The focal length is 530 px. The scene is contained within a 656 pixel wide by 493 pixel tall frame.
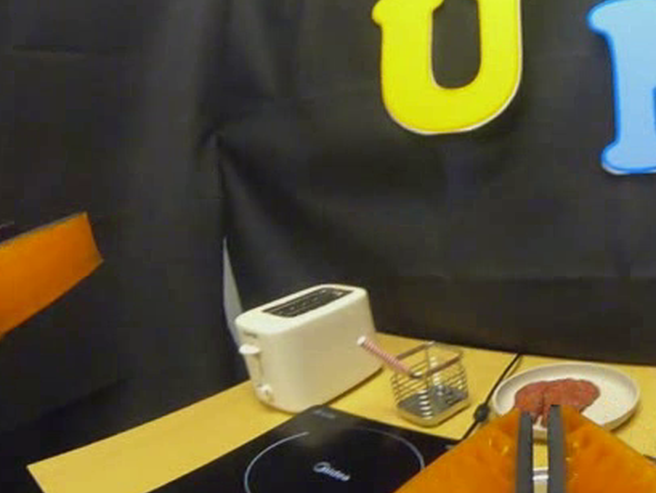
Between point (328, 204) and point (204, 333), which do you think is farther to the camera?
point (204, 333)

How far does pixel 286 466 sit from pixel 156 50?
125.8 centimetres

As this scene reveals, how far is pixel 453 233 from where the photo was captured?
89.2cm

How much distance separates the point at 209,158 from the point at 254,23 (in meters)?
0.40

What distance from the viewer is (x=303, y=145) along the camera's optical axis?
112.5cm

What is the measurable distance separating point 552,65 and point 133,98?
110.1 cm

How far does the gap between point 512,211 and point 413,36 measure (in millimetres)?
417

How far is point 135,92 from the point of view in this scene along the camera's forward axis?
131.9 centimetres

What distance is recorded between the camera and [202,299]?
4.607 ft

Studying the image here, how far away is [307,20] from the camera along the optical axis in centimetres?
108.1

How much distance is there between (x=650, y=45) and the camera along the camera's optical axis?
0.57 m

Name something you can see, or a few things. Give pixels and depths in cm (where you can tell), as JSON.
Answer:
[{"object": "cooktop", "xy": [303, 484], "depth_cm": 50.1}, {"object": "white toaster", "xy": [303, 344], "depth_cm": 75.4}, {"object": "small wire basket", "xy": [429, 382]}]

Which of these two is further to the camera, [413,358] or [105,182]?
[105,182]

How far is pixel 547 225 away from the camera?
2.485 feet

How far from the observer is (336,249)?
1.11 m

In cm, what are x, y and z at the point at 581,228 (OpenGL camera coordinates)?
(38.3, 2.7, -71.6)

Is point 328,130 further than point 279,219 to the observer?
No

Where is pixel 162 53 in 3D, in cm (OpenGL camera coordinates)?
(-51.7, 57.7, -134.5)
